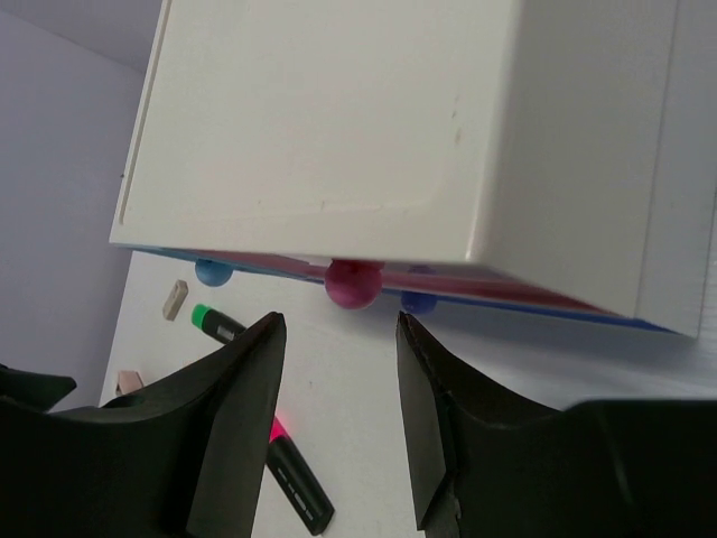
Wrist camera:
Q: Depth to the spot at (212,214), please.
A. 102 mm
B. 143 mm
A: B
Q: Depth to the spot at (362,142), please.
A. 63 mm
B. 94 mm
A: B
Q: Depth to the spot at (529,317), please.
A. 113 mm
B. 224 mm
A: B
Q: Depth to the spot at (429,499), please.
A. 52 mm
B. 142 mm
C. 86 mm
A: C
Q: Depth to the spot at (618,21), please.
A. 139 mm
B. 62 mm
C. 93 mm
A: C
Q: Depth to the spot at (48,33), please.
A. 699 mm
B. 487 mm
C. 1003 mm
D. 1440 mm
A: A
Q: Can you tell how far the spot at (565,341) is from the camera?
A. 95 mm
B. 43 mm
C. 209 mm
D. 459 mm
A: C
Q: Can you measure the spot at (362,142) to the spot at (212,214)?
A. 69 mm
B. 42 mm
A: A
